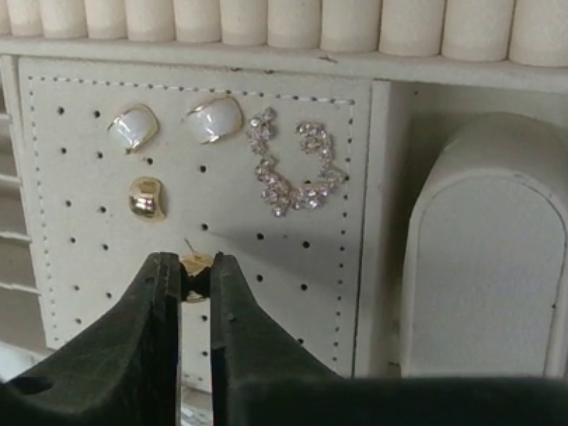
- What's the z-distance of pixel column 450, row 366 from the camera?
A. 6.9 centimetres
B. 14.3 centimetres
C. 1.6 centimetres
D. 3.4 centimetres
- B.
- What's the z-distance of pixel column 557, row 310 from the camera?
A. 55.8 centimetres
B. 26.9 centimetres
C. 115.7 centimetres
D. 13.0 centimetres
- D.
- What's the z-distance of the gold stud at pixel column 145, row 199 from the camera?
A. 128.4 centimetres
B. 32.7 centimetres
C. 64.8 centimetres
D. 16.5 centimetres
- D.
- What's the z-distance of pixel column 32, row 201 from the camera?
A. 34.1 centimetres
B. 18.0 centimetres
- B.
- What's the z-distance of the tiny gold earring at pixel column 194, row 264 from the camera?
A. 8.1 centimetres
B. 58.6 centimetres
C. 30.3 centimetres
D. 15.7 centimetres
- D.
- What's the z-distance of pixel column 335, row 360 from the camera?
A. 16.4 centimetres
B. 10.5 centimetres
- A.
